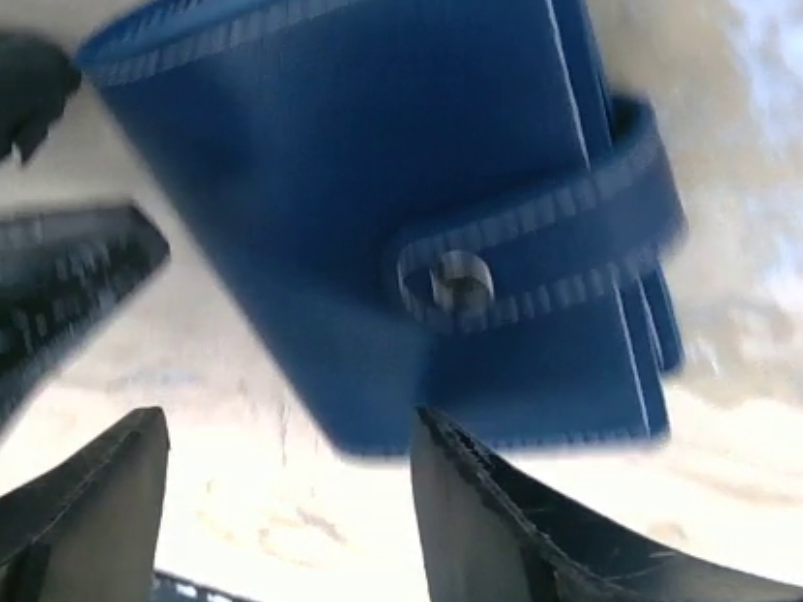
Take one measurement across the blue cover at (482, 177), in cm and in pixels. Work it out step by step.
True span: about 7.5 cm
Edges: (238, 300), (637, 100)
Span in pixels = sqrt((637 - 238)^2 + (300 - 100)^2) = 446 px
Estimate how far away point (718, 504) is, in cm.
17.7
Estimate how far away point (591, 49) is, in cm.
9.7
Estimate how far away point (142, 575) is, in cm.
12.4
